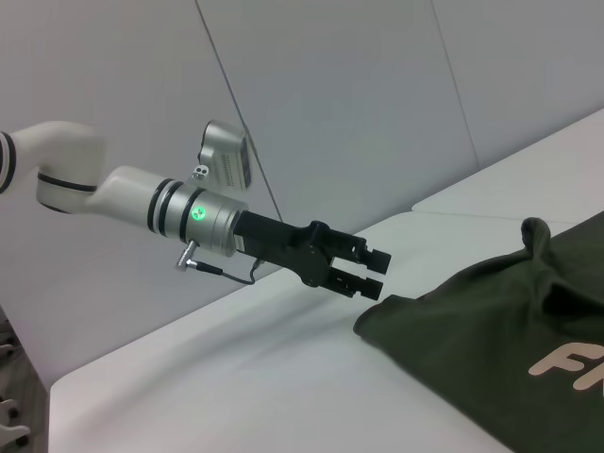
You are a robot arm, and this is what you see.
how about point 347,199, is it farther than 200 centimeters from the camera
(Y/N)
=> N.
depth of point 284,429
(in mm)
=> 452 millimeters.
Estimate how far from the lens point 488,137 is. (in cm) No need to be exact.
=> 104 centimeters.
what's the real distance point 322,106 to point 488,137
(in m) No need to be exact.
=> 0.33 meters.
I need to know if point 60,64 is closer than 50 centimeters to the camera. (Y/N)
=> N.
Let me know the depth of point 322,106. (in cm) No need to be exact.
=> 91 centimeters.
